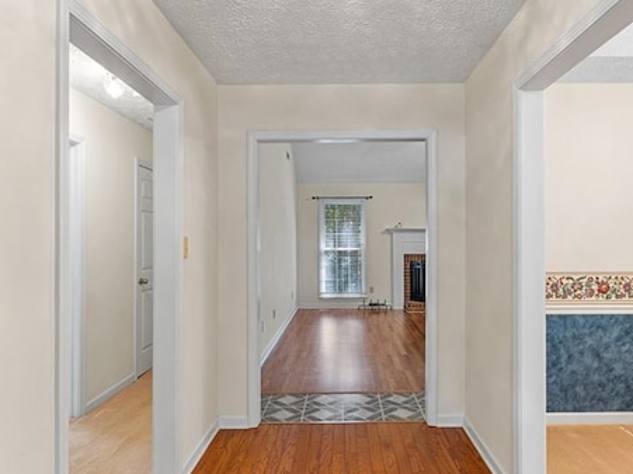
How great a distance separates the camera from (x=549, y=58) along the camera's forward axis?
6.32 ft

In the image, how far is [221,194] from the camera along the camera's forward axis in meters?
3.32

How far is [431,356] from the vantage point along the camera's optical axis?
3.20m

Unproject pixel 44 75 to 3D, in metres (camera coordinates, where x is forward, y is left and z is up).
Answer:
(1.43, 0.81, 0.48)

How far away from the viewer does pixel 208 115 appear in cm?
311

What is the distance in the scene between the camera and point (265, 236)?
5585 millimetres

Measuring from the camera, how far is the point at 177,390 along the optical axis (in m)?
2.47

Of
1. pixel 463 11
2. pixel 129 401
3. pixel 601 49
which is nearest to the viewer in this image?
pixel 463 11

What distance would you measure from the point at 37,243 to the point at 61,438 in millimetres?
627

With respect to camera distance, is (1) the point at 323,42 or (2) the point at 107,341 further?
(2) the point at 107,341

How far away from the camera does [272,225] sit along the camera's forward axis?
20.1ft

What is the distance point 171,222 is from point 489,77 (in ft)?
6.54

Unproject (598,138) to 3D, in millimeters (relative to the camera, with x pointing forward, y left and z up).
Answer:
(3159, -1981, 694)

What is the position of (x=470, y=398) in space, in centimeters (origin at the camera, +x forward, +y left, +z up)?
(302, -103, -108)

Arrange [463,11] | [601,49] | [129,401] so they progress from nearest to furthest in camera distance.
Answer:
[463,11]
[601,49]
[129,401]

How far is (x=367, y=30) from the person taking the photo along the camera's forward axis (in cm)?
247

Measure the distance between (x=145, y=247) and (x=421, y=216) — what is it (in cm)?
608

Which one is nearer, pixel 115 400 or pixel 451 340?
pixel 451 340

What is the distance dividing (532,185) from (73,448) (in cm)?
308

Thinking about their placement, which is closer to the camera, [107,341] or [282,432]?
[282,432]

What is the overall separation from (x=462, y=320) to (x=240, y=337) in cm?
157

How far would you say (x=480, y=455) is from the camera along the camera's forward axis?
273cm

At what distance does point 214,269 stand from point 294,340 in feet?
10.9
